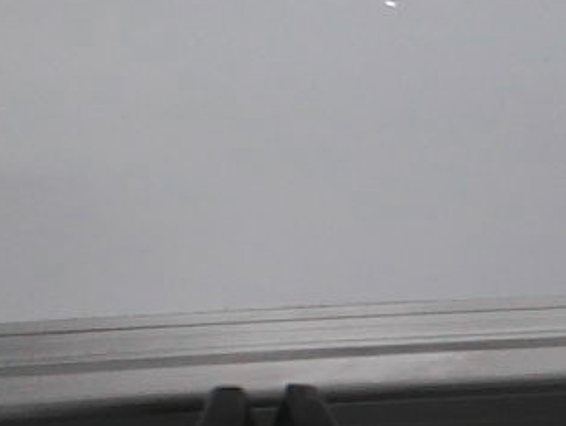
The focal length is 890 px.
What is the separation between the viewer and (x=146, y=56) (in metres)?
0.20

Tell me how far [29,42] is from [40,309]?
0.190ft

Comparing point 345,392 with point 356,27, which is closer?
point 345,392

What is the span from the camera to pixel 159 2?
0.20 meters

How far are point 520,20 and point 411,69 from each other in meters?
0.03

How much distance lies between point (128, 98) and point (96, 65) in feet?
0.03

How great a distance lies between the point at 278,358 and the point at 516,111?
0.08 meters

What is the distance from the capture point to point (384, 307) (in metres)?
0.19

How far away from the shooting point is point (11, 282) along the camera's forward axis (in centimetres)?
18.5

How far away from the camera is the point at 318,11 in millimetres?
202

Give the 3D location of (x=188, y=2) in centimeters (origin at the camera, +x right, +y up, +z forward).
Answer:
(-2.1, 4.7, 19.8)

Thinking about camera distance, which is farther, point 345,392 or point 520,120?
point 520,120

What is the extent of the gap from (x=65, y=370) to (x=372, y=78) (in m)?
0.09

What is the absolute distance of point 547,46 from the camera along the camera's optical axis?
0.679ft

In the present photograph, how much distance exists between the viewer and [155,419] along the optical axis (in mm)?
172

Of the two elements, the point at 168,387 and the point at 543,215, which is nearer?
the point at 168,387

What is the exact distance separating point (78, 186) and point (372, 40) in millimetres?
74

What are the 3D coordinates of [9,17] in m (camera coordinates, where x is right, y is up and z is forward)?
(-0.059, 0.043, 0.192)

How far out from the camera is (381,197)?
196 millimetres

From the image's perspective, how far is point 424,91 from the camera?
7.95 inches

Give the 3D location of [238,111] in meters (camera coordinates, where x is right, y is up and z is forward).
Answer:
(-0.010, 0.023, 0.196)
